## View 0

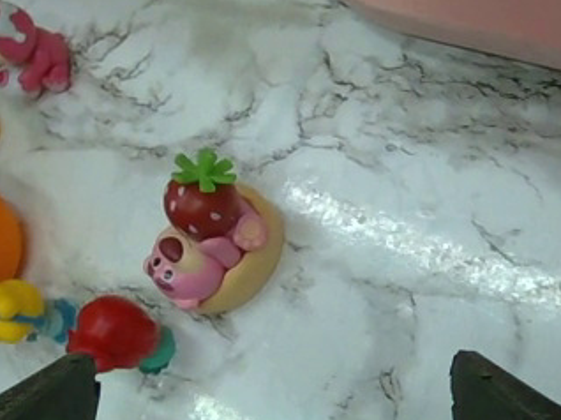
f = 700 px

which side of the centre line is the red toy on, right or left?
left
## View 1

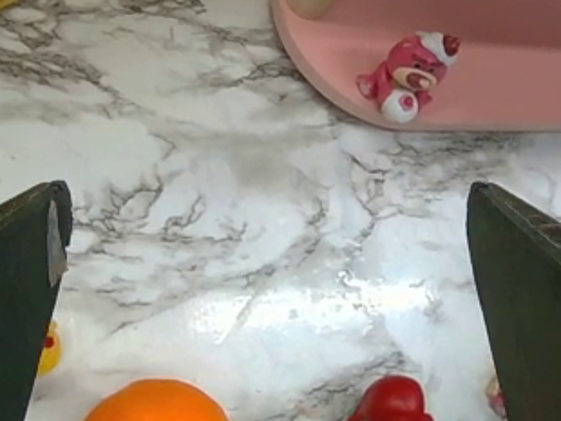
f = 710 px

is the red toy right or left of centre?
right
